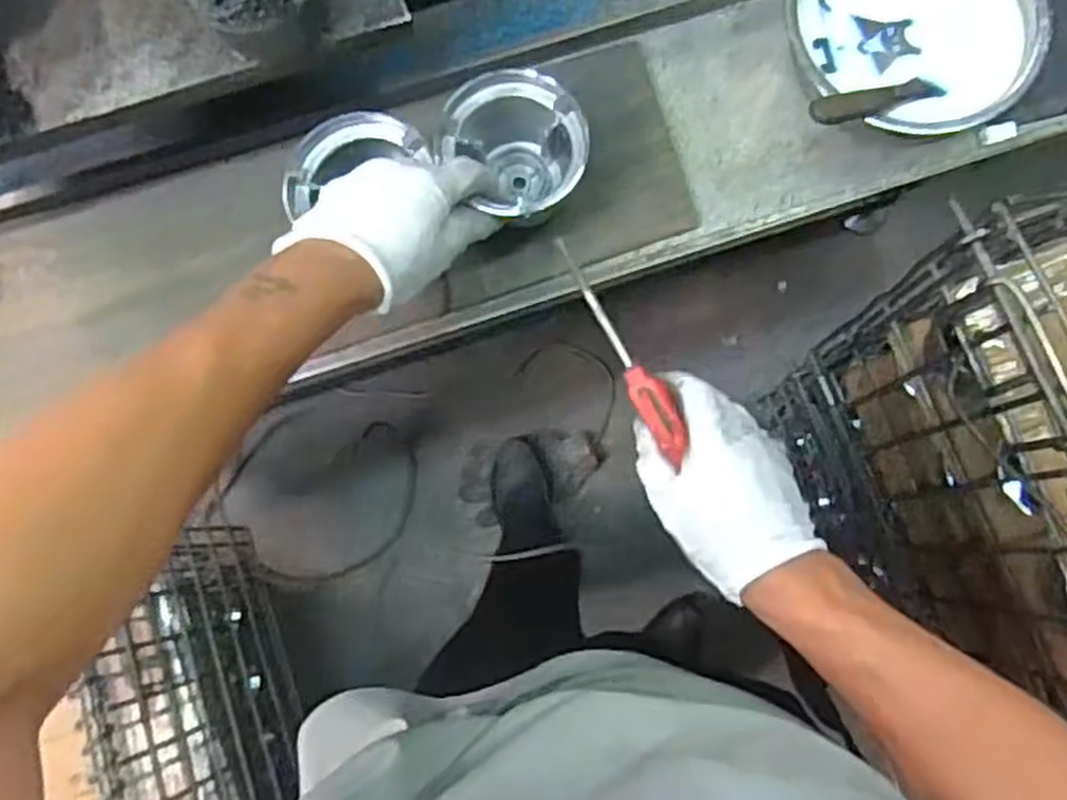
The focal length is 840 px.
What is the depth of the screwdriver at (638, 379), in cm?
48.9
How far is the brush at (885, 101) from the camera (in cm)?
54.6
